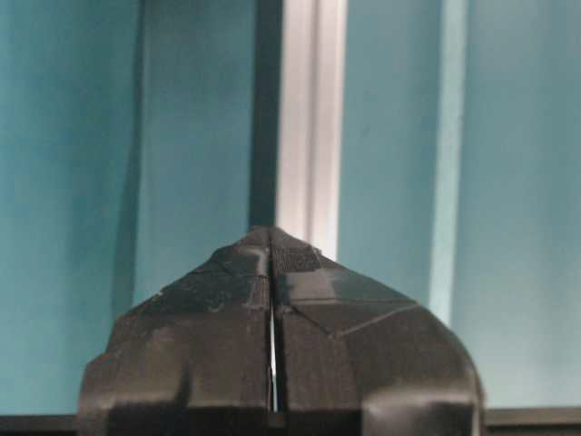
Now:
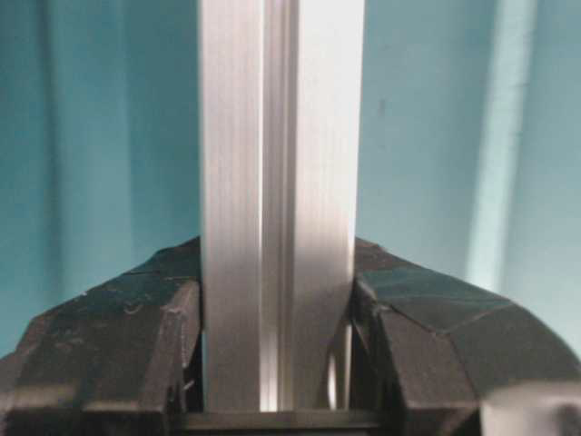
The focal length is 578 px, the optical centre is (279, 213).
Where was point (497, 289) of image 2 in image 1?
[450, 270]
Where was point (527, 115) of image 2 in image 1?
[465, 141]
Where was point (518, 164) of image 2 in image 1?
[461, 176]
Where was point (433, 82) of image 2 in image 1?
[398, 116]
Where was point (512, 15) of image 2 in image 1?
[452, 72]
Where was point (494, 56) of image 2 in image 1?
[440, 100]
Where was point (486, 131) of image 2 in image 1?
[436, 151]
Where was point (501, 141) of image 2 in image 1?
[448, 159]
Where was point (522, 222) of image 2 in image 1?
[466, 219]
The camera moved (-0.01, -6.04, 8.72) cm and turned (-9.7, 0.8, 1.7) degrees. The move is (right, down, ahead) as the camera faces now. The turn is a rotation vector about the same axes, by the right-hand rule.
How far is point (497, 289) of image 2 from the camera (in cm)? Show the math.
Same point in image 1: (450, 270)
Lens distortion: small
Corrected for the turn = (450, 270) rotated by (9.7, -0.8, -1.7) degrees = (441, 167)
Shift in y = 167 − 289 = -122 px
Pixels from centre = 167 − 213 = -46 px
Depth = (focal length × move down − pixels from centre × move ahead) ÷ shift = (578 × (-6.04) − (-46) × 8.72) ÷ (-122) = (-3491.12 − (-401.12)) ÷ (-122) = -3090 ÷ (-122) = 25.3 cm
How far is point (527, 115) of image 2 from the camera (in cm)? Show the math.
Same point in image 1: (465, 141)
Lens distortion: small
Corrected for the turn = (465, 141) rotated by (9.7, -0.8, -1.7) degrees = (459, 33)
Shift in y = 33 − 115 = -82 px
Pixels from centre = 33 − 213 = -180 px
Depth = (focal length × move down − pixels from centre × move ahead) ÷ shift = (578 × (-6.04) − (-180) × 8.72) ÷ (-82) = (-3491.12 − (-1569.6)) ÷ (-82) = -1921.52 ÷ (-82) = 23.4 cm
